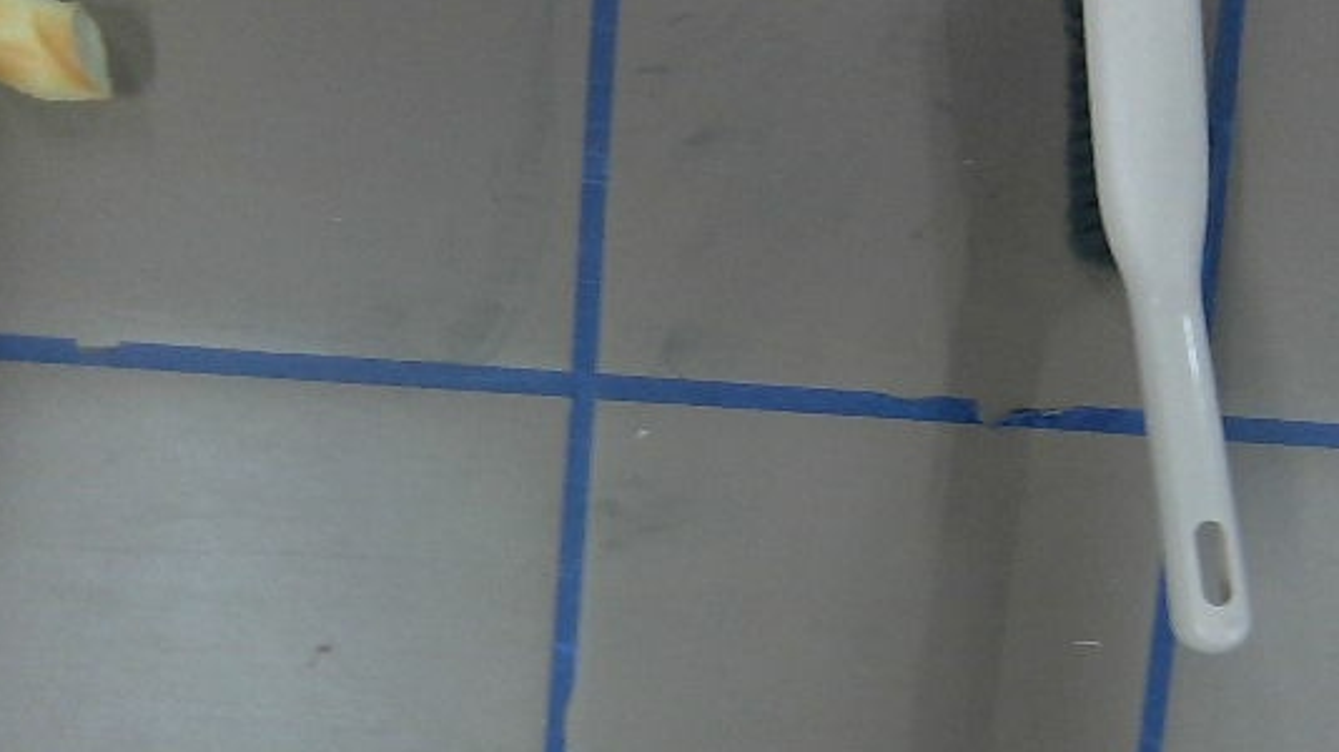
physical length of the white brush handle @ [1202, 552] ... 121mm
width across the white brush handle @ [1202, 552] ... 23mm
